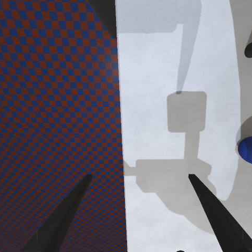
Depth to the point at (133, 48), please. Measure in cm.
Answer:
~13.7 cm
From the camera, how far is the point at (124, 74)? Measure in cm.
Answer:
~14.8 cm
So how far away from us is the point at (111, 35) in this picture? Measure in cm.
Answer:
~68.4 cm
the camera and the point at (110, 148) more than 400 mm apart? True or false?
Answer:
true
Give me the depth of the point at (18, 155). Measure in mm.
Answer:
~1090 mm
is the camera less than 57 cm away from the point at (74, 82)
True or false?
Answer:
false
